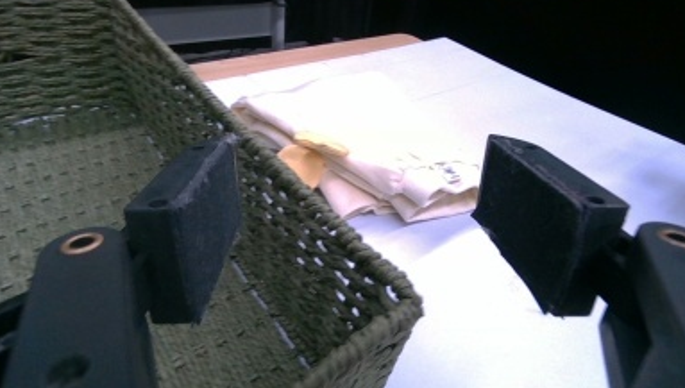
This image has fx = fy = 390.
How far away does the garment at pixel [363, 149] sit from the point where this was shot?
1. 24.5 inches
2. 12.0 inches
2. 12.0 inches
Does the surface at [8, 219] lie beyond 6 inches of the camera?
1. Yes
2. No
1. Yes
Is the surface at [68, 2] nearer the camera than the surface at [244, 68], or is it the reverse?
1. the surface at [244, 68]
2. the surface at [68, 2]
2. the surface at [68, 2]
